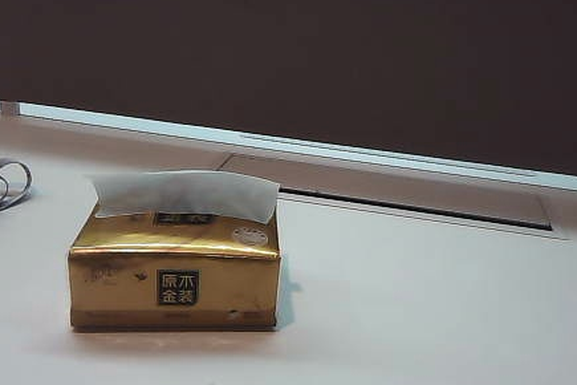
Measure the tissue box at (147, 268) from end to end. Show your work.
Physical size ≈ 13.2 cm
Endpoints: (69, 268), (279, 268)
Apparent size = 279 - 69 = 210 px
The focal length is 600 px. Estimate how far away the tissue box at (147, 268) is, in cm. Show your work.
Depth = focal length × physical size / apparent size = 600 × 13.2 / 210 = 37.7 cm
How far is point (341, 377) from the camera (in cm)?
38.1
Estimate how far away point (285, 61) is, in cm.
72.1
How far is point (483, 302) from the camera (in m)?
0.482
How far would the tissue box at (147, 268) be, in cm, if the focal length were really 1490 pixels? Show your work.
Depth = focal length × physical size / apparent size = 1490 × 13.2 / 210 = 93.7 cm
